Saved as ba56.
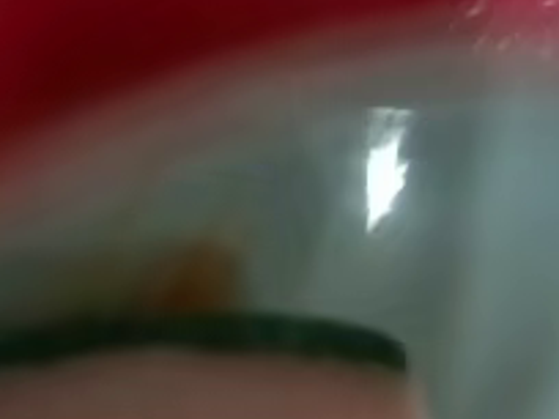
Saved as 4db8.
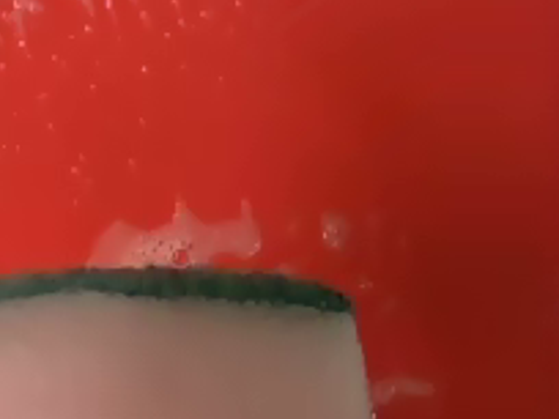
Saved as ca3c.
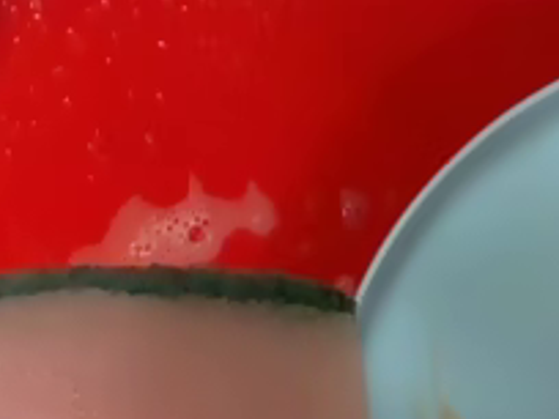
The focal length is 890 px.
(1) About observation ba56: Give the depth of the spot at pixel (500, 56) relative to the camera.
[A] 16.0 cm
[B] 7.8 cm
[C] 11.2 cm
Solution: C
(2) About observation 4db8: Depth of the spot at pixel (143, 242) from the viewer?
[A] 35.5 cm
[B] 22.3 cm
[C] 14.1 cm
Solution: B
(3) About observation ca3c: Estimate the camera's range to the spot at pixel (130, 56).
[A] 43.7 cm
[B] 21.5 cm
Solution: B
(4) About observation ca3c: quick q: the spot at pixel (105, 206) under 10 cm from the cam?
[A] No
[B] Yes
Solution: A
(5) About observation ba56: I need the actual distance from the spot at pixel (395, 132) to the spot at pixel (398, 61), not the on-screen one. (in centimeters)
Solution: 0.8 cm
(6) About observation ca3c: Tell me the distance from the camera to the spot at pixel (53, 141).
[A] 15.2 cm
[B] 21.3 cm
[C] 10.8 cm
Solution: B
